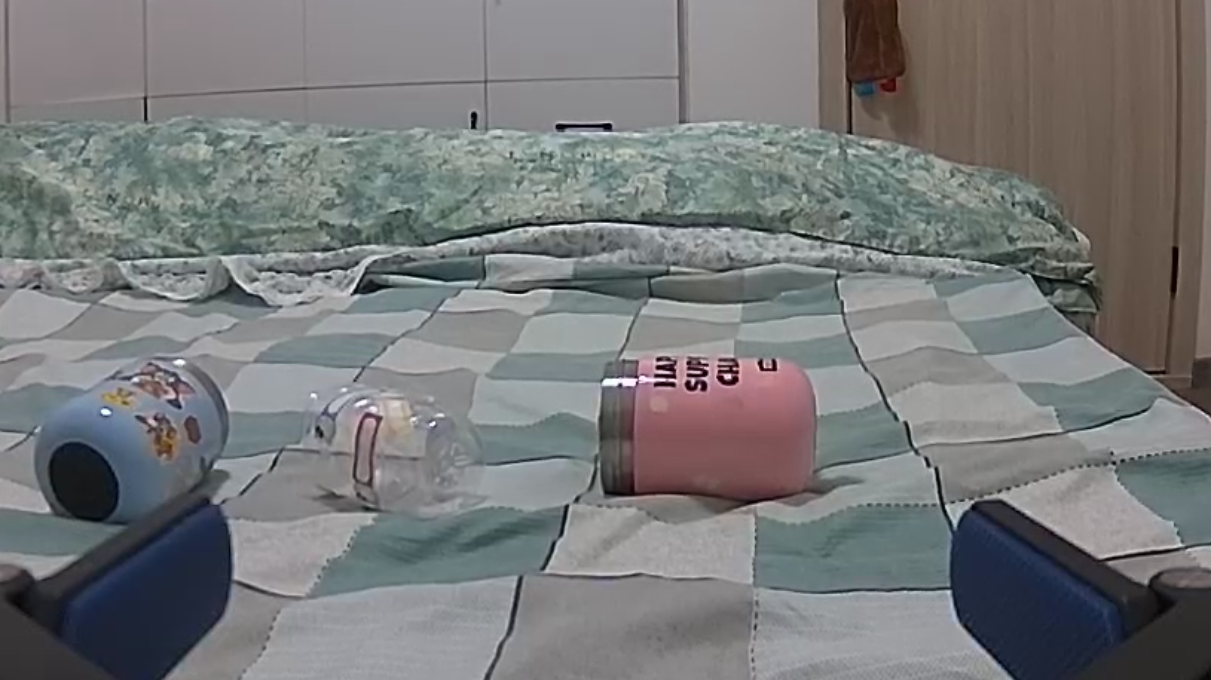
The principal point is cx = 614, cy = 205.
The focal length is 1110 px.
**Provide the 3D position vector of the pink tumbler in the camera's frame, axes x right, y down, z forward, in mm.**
(54, 94, 559)

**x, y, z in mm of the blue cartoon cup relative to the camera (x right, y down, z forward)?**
(-237, 98, 516)

